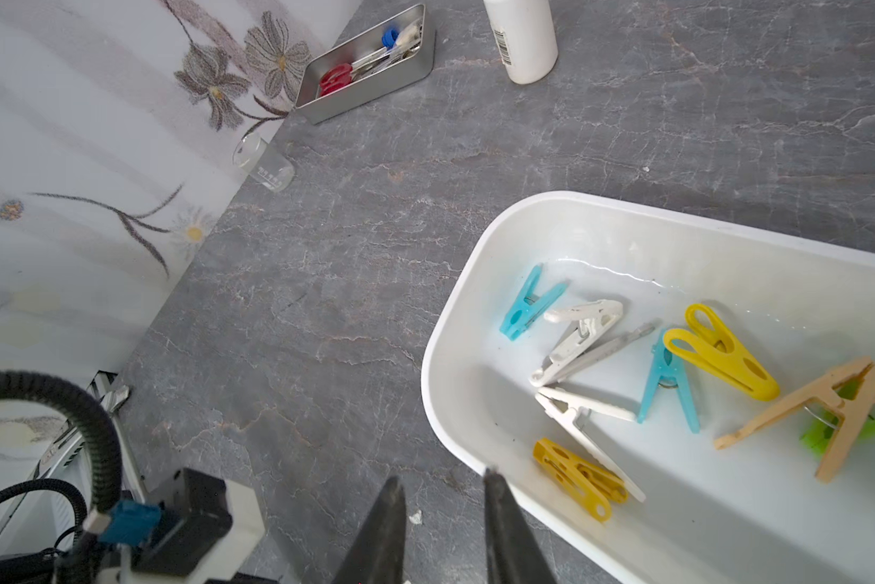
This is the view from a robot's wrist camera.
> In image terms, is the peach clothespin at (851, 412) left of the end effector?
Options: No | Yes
No
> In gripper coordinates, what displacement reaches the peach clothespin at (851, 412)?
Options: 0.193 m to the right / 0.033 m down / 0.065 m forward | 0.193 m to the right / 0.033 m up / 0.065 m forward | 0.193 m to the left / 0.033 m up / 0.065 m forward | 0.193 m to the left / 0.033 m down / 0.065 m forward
0.193 m to the right / 0.033 m down / 0.065 m forward
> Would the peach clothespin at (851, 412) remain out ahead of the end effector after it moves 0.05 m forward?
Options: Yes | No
Yes
